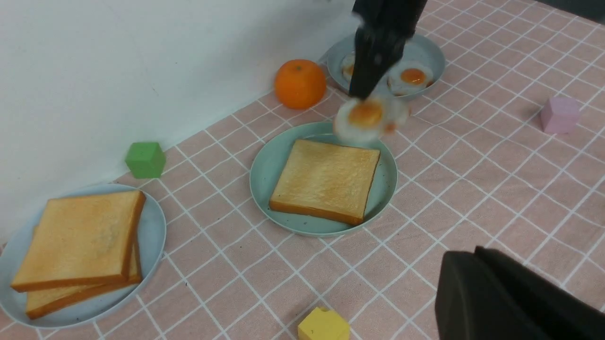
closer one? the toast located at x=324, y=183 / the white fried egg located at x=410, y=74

The toast is nearer the lens.

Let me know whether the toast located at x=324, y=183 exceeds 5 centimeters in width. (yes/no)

Yes.

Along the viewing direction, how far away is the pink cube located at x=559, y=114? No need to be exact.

Roughly 23 inches.

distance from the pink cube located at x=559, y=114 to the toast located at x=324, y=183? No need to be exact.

Close to 13 inches.

